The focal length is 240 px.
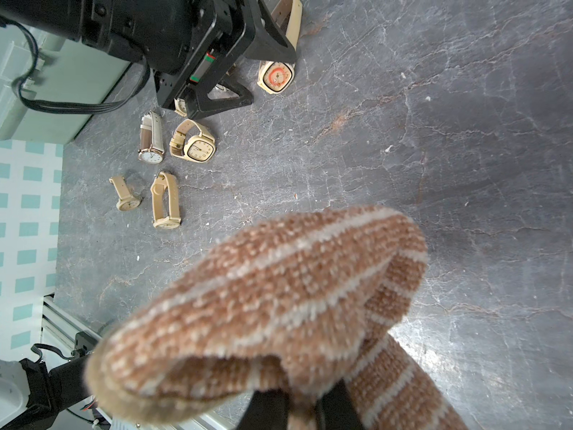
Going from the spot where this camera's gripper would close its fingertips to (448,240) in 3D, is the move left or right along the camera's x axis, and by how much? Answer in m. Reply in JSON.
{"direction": "right", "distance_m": 0.124}

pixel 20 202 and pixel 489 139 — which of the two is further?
pixel 20 202

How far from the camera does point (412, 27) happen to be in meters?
0.200

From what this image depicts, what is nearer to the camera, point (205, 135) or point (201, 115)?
point (201, 115)

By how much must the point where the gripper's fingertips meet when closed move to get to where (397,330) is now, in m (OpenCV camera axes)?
(0.090, 0.044, 0.109)

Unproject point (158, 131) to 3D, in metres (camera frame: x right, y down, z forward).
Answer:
(-0.194, -0.119, 0.374)

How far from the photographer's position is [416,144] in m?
0.198

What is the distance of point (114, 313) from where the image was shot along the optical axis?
0.453 m

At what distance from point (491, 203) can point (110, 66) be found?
1.847 feet

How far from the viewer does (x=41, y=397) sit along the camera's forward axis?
0.351 metres

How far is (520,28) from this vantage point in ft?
0.535

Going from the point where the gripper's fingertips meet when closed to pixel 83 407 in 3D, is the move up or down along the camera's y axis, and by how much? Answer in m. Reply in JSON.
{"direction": "down", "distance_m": 0.260}

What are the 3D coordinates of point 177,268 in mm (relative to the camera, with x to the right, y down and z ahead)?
(-157, 72, 362)

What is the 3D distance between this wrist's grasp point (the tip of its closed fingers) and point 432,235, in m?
0.153

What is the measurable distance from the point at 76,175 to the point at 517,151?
736mm

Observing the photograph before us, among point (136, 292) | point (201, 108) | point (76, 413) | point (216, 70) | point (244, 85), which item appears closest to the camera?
point (216, 70)

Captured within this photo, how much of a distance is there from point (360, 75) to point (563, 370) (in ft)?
0.846

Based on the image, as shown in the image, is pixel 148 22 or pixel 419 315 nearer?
pixel 148 22

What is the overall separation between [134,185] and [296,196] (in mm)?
319

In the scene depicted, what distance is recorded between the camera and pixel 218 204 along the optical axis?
320mm

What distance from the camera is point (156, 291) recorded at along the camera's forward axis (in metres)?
0.389

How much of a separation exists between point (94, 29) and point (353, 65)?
7.90 inches

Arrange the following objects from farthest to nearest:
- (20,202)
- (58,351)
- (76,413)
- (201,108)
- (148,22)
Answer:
(20,202) > (58,351) > (76,413) > (201,108) > (148,22)

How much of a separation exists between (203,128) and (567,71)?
0.343m

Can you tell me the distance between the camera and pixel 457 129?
0.183 m

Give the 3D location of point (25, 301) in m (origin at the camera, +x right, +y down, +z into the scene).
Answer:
(-0.611, 0.188, 0.605)

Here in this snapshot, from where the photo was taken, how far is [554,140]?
0.505ft
